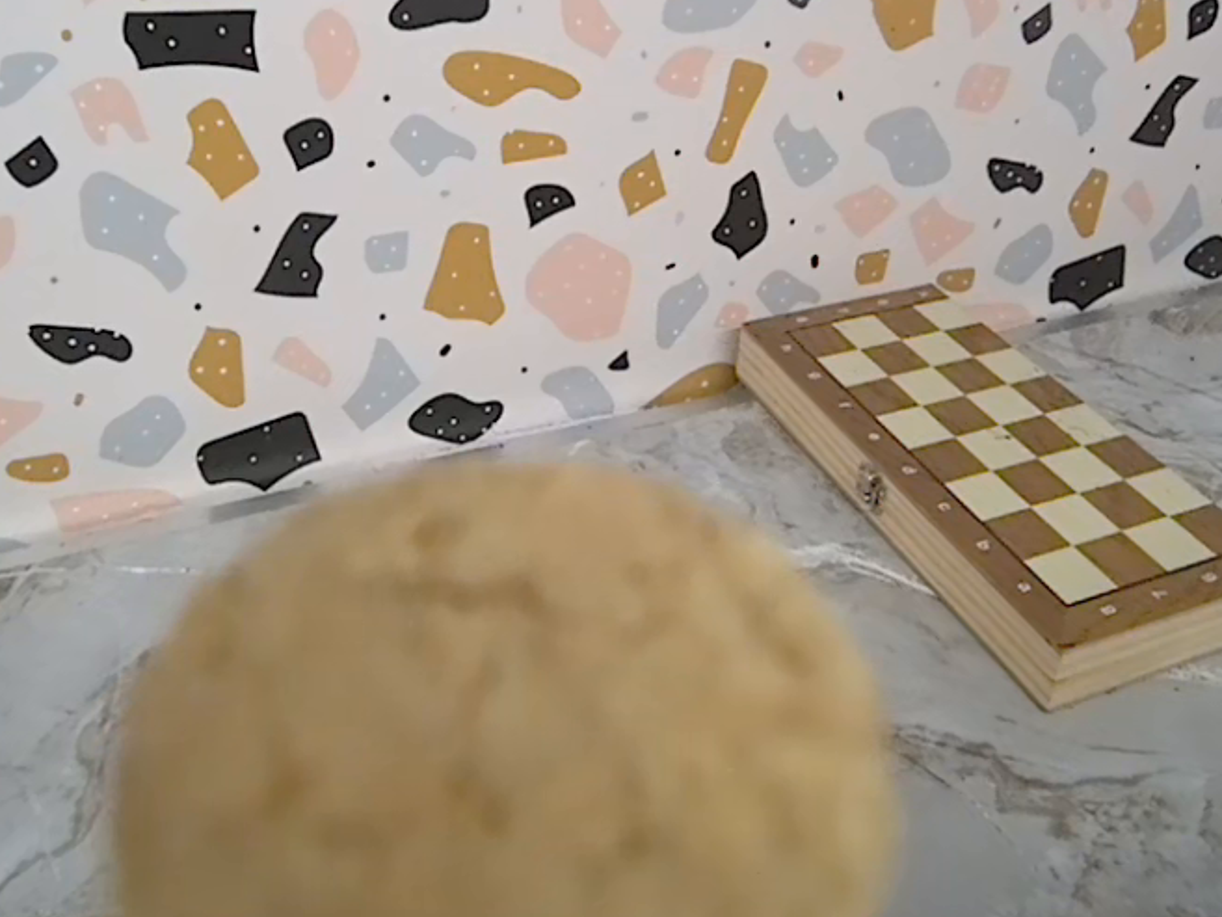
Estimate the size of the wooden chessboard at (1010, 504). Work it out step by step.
Actual size ~ 24.2 cm
Edges: (783, 316), (1194, 656)
Size in the image = sqrt((1194 - 783)**2 + (656 - 316)**2) = 533 px
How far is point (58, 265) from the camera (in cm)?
53.2
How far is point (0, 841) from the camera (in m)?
0.428
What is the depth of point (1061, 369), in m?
0.684
